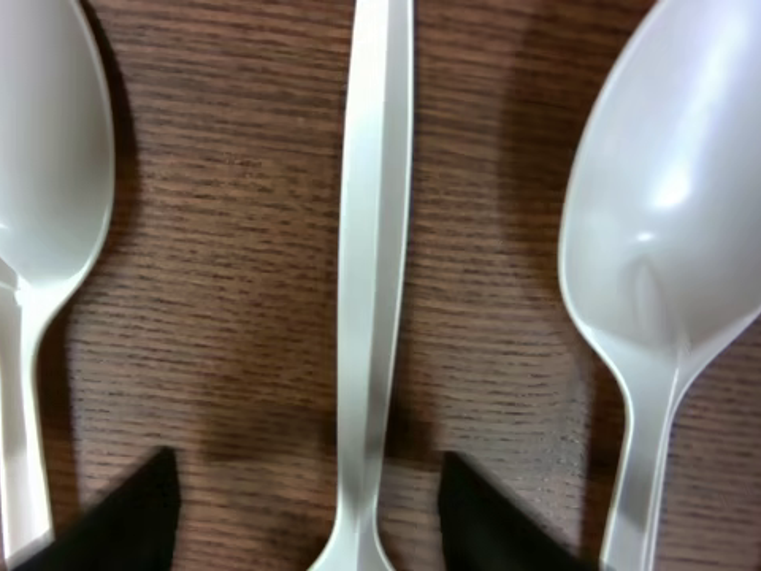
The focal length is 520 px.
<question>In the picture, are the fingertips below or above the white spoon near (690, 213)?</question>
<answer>Below.</answer>
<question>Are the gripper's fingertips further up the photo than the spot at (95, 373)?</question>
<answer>No.</answer>
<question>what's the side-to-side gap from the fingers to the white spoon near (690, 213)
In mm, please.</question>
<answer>57 mm to the right.</answer>
